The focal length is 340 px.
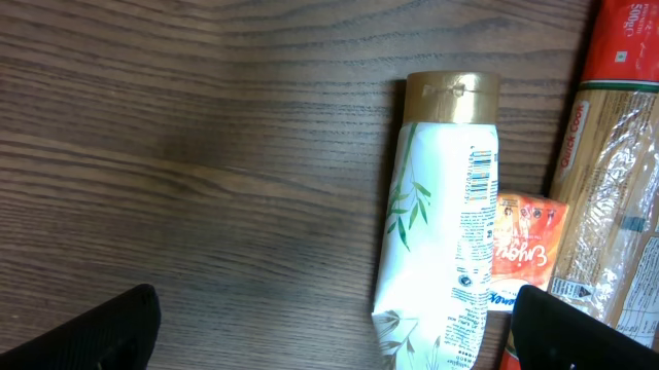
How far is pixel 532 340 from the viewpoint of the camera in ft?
0.26

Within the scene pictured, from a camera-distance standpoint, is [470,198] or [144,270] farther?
[144,270]

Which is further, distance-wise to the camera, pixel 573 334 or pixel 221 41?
pixel 221 41

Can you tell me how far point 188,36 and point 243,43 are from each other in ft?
0.10

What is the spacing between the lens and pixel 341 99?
0.656 feet

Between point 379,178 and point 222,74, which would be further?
point 379,178

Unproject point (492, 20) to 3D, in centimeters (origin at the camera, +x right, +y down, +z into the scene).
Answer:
(9.7, -10.0, 19.9)

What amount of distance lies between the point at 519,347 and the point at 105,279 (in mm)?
226

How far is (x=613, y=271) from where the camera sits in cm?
19.6

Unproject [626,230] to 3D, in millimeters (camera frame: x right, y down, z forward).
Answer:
(170, 26, 191)

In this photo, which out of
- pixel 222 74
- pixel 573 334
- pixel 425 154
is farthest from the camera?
pixel 222 74

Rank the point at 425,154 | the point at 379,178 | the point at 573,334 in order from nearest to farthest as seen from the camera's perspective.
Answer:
1. the point at 573,334
2. the point at 425,154
3. the point at 379,178

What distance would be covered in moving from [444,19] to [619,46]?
0.331 feet

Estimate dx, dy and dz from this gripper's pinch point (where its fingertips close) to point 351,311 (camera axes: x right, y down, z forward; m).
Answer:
(0.014, 0.052, 0.132)

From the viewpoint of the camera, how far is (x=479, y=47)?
20.2cm

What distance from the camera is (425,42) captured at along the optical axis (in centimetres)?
19.8

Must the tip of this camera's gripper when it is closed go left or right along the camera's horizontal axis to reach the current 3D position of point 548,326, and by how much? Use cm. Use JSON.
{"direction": "right", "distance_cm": 5.0}

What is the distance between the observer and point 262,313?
221mm

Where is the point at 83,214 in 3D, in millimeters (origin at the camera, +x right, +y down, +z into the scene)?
(-149, 17, 199)

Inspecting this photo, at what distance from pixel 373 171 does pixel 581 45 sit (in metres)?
0.15

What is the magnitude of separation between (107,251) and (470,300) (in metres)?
0.22

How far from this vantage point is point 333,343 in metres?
0.23

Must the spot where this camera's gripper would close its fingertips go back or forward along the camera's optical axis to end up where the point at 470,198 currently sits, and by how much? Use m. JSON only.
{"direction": "forward", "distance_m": 0.076}

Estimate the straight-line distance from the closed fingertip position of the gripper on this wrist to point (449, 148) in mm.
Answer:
107

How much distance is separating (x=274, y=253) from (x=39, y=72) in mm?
166

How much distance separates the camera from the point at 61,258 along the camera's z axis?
0.20 meters

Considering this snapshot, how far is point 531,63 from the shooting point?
0.21 metres
